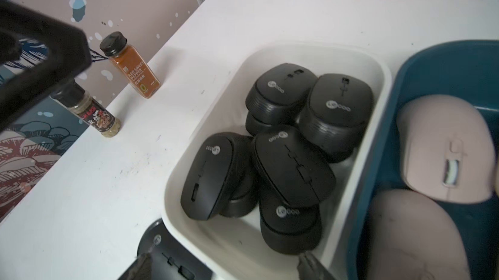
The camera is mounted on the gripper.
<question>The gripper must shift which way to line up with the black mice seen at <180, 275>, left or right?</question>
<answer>Left.</answer>
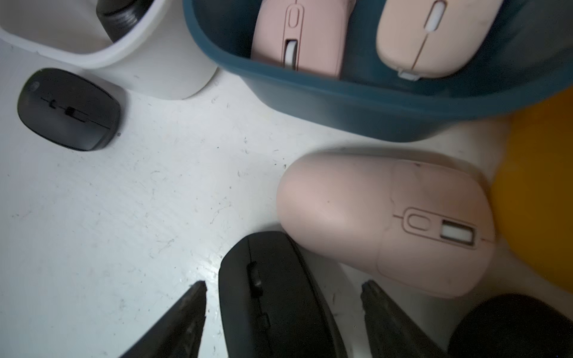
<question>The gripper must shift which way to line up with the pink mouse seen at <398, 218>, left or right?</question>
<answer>Right.</answer>
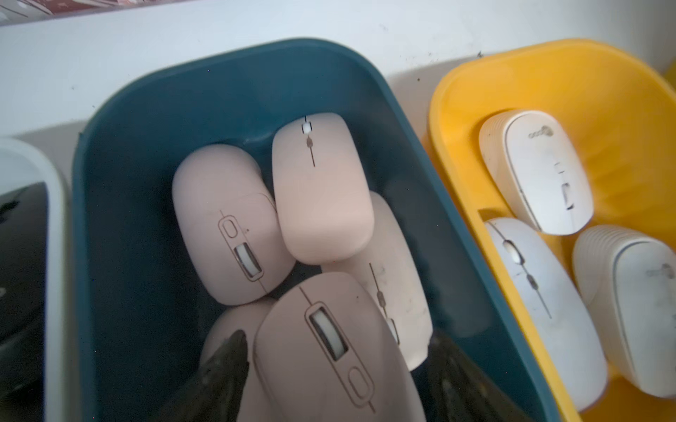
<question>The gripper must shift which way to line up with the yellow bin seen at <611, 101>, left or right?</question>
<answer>Right.</answer>
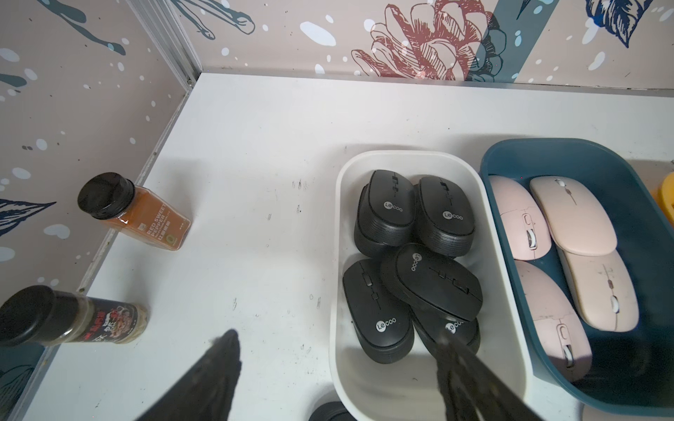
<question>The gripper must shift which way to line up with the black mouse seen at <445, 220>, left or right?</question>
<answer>Right.</answer>
